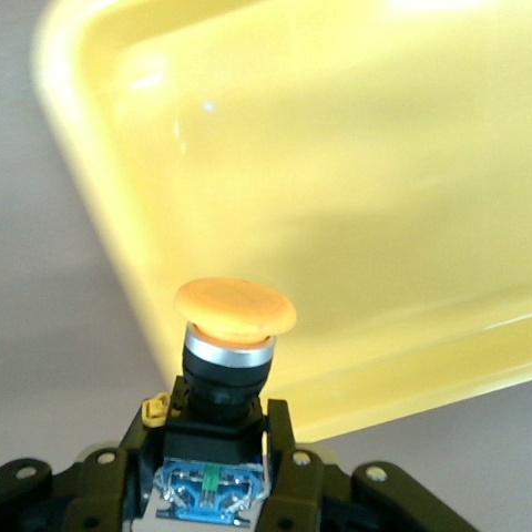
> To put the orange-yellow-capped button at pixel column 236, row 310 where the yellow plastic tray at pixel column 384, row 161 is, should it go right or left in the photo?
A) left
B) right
B) right
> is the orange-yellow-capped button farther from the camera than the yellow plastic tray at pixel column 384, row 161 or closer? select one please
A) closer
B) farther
A) closer
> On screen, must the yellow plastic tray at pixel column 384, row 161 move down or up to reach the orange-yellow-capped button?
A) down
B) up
A) down
